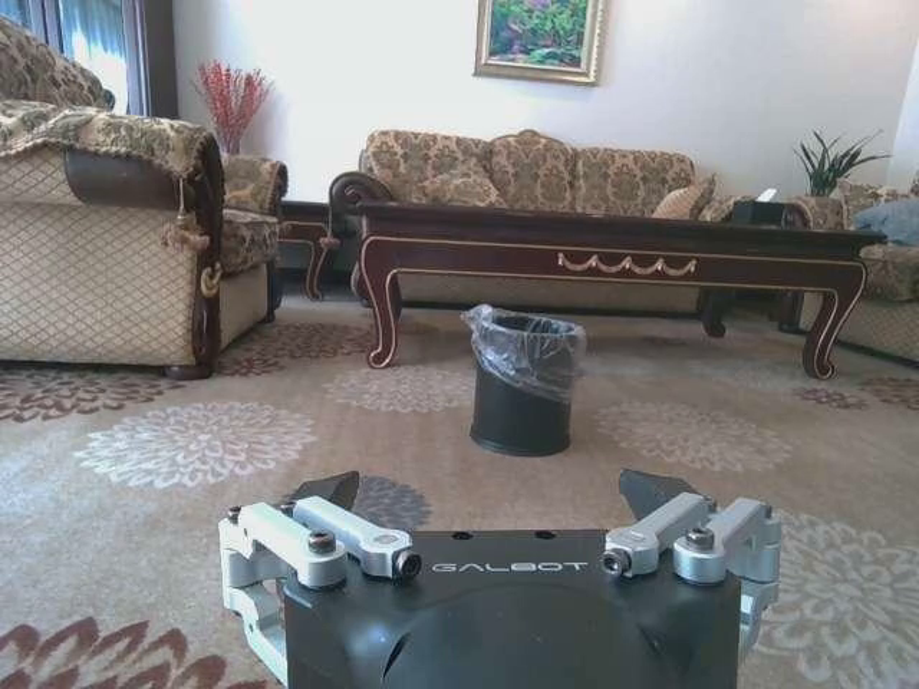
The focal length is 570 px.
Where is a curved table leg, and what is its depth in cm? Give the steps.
Location: (837, 305)
Edges: (813, 377), (848, 272)
Apparent size = √((848 − 813)² + (377 − 272)²) = 111 px
True size ≈ 37.1 cm
Depth = focal length × true size ÷ apparent size = 570 × 37.1 ÷ 111 = 190.5 cm
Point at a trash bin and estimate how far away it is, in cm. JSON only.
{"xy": [527, 355], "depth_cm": 112.7}
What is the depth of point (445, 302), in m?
2.931
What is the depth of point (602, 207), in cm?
332.6
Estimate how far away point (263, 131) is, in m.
3.506
